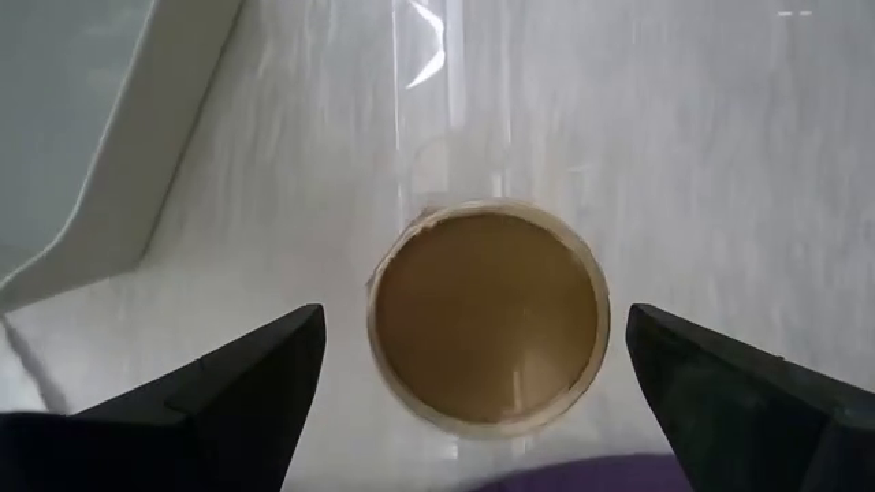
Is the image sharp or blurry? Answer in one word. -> Blurry
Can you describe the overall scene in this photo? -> A round object with a brown top and a pale rim sits on a shiny, light grey surface, between two dark gripper fingers. Part of a pale, smooth-sided container shows at the upper left, and a bit of something purple is visible at the bottom edge.
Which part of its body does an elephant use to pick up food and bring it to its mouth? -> An elephant uses its trunk to pick up food and bring it to its mouth.
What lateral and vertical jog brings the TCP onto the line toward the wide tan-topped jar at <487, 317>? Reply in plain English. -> Roughly 1 mm right and 4 mm up.
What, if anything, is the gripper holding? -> The gripper isn't holding anything, as there are gaps between its fingers and the nearest object.
